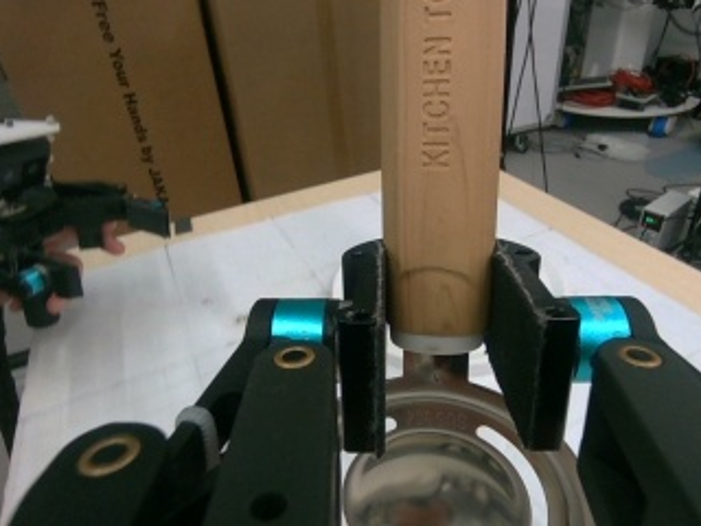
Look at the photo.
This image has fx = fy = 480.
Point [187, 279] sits 49.0 centimetres from the camera.
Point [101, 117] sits 167.3 centimetres from the camera.
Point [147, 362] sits 39.2 centimetres from the camera.
